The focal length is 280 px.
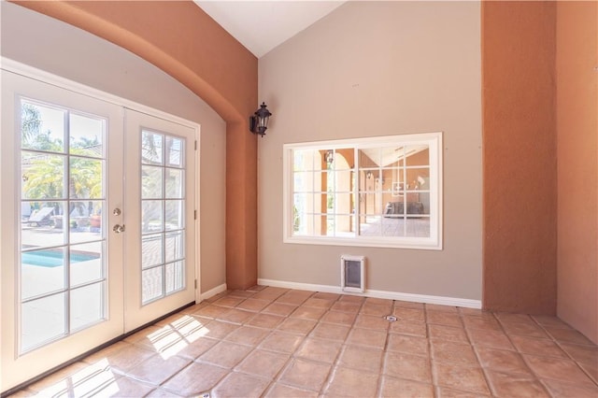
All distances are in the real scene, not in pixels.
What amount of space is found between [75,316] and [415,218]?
134 inches

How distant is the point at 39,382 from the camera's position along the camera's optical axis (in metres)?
1.86

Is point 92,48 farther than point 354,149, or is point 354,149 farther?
point 354,149

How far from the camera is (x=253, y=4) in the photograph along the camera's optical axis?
3029 millimetres

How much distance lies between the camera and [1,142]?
5.57 ft

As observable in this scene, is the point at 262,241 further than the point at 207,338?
Yes

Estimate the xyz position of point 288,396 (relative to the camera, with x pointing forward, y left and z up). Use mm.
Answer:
(1737, 66, -1214)

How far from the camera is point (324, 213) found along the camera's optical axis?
12.5ft

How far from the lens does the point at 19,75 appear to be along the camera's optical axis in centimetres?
179

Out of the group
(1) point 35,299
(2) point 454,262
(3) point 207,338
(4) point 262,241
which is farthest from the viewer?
(4) point 262,241

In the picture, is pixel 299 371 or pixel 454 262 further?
pixel 454 262

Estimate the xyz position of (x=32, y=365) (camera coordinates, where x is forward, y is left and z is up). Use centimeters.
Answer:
(184, 174, -109)

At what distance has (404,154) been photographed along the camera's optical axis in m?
3.44

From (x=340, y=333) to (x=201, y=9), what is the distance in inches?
135

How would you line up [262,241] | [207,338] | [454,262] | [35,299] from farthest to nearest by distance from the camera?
[262,241], [454,262], [207,338], [35,299]

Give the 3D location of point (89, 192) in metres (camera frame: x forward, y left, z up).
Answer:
(2.20, 1.63, 0.05)

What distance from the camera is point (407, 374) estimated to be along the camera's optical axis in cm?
195

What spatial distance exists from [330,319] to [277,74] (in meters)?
3.14

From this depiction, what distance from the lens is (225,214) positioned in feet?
12.4

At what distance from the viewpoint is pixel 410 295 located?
3316 millimetres

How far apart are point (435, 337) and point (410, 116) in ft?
7.63

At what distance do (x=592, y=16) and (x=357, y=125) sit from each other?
7.02 feet

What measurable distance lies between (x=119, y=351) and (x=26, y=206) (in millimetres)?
1267
